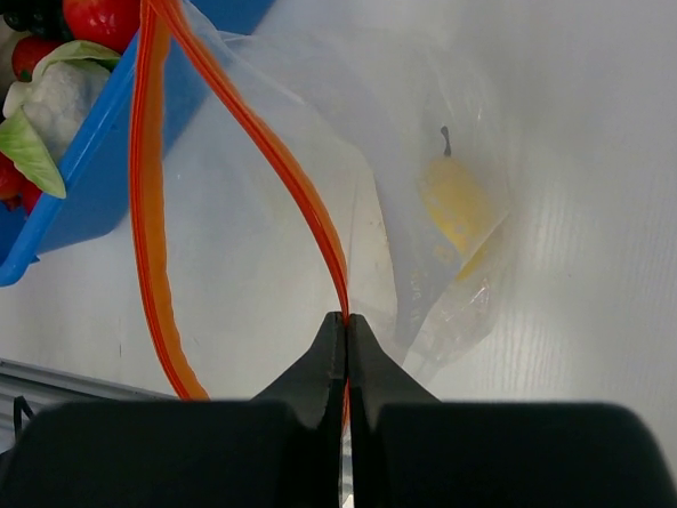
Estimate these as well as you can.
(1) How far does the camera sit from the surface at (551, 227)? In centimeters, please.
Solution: 33.6
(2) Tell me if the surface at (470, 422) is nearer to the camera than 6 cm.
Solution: Yes
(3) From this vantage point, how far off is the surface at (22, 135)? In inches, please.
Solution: 13.3
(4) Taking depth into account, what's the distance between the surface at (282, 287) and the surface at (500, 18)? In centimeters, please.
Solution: 28.8
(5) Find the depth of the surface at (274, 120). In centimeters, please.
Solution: 39.6
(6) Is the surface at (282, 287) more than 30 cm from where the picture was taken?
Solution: Yes
